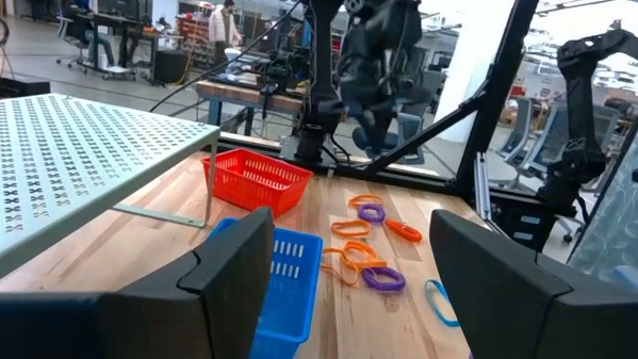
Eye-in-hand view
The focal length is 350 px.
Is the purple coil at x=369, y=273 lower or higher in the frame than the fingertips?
Lower.

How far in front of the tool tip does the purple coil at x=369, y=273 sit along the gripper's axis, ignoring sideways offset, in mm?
Approx. 273 mm.

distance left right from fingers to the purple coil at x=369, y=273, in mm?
Right: 48 mm.

